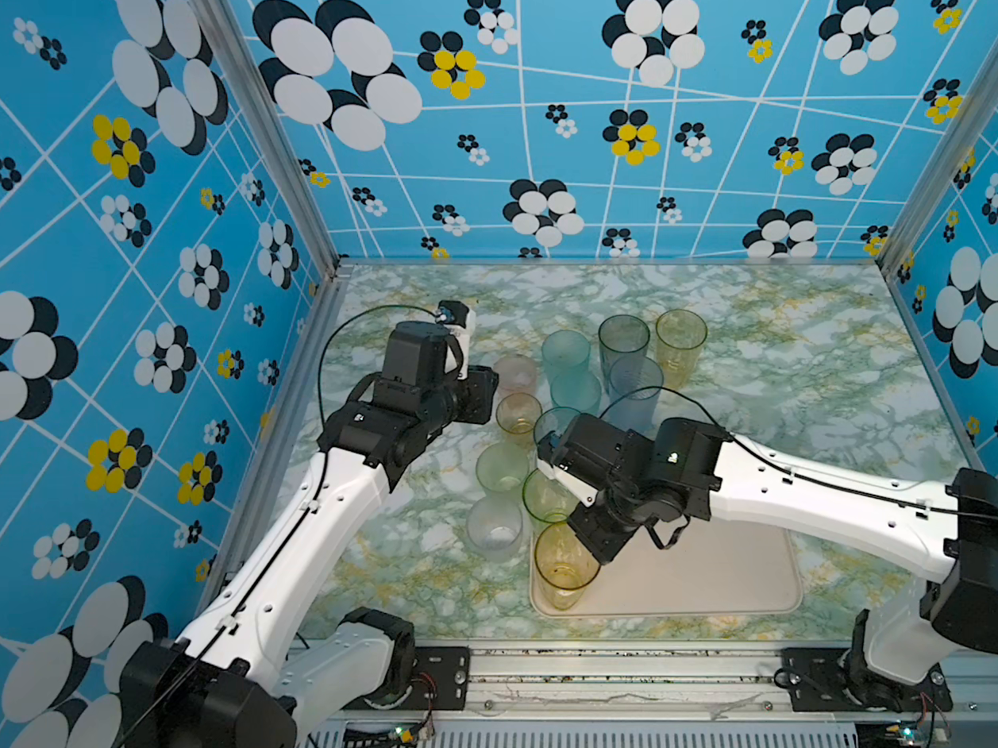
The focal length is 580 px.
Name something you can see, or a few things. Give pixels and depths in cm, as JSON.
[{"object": "grey tall glass", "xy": [632, 334], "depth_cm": 94.7}]
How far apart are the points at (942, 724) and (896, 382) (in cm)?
52.0
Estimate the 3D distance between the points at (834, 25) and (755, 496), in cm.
76.5
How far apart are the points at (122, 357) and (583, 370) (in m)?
0.612
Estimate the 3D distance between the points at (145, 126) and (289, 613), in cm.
65.3
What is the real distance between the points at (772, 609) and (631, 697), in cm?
22.4
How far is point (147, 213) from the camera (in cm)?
74.8
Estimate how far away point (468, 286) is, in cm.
119.3
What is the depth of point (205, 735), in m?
0.377
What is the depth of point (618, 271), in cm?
122.0
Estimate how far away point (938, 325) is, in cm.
110.8
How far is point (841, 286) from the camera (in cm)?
118.8
